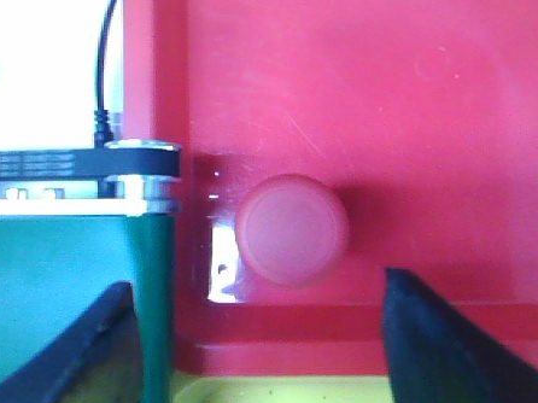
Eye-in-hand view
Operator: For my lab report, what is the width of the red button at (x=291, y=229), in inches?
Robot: approximately 1.4 inches
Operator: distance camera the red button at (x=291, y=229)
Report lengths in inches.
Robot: approximately 7.6 inches
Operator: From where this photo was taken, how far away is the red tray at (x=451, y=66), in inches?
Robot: approximately 10.7 inches
